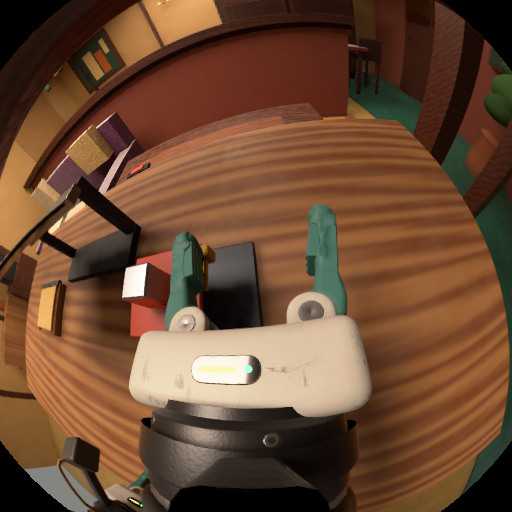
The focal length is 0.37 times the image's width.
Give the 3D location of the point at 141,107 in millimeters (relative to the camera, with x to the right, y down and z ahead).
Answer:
(-1095, -1420, 1187)

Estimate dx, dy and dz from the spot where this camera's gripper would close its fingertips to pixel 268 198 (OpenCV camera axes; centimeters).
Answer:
(1.8, -5.3, 10.1)

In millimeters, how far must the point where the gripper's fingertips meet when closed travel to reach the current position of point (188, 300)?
60

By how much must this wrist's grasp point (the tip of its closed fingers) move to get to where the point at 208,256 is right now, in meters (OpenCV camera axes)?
(-0.032, 0.017, 0.014)

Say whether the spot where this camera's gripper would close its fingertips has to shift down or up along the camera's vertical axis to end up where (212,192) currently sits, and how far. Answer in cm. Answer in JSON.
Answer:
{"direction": "up", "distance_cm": 7.1}

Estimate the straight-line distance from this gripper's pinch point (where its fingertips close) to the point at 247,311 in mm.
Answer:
80

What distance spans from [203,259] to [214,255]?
0.011 metres

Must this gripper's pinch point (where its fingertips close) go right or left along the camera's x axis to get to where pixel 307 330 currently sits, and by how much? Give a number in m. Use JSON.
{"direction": "right", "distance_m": 0.016}

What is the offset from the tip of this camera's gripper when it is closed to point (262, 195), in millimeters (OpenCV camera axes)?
(11, -58, 105)

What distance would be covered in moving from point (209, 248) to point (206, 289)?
30mm

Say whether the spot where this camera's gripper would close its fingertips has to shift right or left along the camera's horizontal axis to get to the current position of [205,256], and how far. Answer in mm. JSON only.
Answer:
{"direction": "left", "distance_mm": 34}

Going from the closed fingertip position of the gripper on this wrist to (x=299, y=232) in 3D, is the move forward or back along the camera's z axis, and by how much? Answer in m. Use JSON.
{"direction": "forward", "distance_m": 0.074}

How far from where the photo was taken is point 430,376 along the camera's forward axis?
4.02 inches

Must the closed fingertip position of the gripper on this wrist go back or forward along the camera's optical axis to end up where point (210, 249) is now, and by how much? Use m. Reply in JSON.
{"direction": "forward", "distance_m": 0.018}

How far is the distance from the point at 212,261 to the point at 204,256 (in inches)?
0.42

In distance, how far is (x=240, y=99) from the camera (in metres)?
1.341

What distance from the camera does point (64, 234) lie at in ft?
1.198

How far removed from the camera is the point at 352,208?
0.633 ft

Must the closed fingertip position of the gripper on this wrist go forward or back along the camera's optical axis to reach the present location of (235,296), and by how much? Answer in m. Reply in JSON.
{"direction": "forward", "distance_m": 0.053}

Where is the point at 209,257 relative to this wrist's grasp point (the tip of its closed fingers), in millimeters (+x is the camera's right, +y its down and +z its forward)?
(-31, 18, 16)
